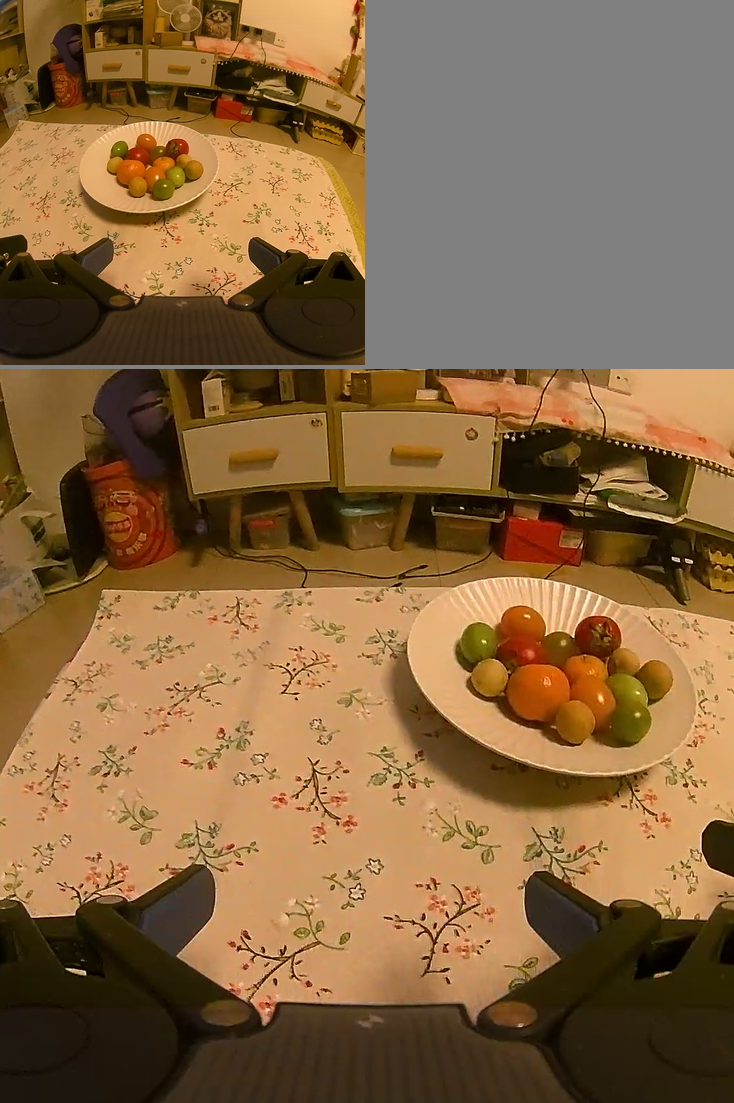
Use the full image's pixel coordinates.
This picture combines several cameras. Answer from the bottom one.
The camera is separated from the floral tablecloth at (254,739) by 32.1 cm.
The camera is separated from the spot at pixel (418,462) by 103.8 cm.
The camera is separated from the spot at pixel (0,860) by 25.6 cm.
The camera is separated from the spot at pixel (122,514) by 116.0 cm.
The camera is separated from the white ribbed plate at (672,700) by 29.4 cm.
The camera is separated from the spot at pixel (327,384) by 90.7 cm.
